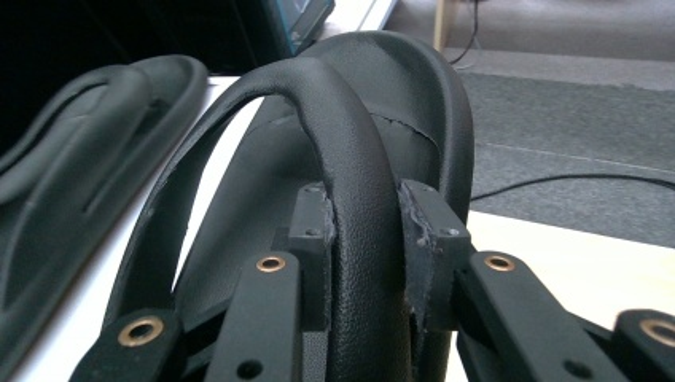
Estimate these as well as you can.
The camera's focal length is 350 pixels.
1. Are the camera and the surface at (228, 23) separated by more than 2 meters? (yes/no)
No
2. Which is the more faraway one, the surface at (433, 171) or the surface at (443, 19)?
The surface at (443, 19)
3. What is the distance between the camera and the surface at (398, 140)?
About 0.16 meters
4. What's the camera's distance to the surface at (578, 209)?
About 1.03 meters
5. how far apart the surface at (398, 140) and the surface at (228, 23)
About 1.41 meters
6. camera distance: the surface at (537, 134) less than the surface at (556, 31)? (yes/no)
Yes
7. If I drew a straight line from the surface at (578, 209) to the surface at (433, 171), how long would it be?
About 1.13 meters
